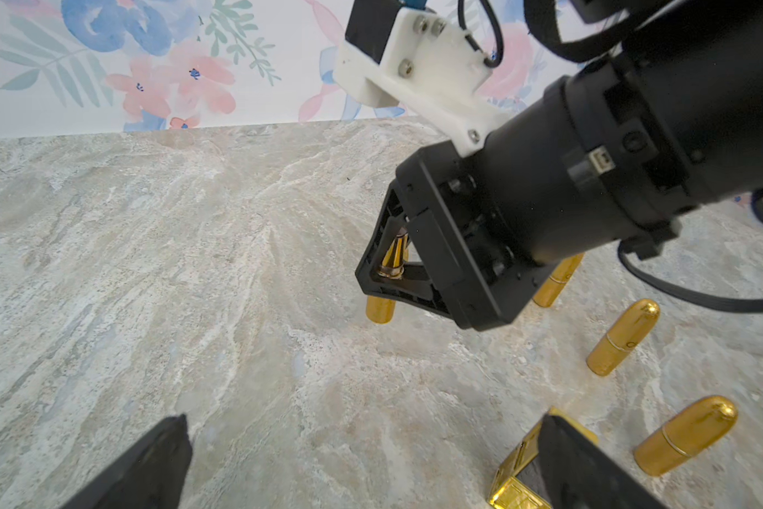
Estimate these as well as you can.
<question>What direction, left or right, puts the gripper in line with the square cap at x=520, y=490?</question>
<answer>Right</answer>
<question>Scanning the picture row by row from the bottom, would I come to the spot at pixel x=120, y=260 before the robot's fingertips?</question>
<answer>No</answer>
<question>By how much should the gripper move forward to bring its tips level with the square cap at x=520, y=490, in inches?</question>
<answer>2.0 in</answer>
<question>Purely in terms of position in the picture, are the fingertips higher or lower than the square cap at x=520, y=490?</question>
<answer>Higher</answer>
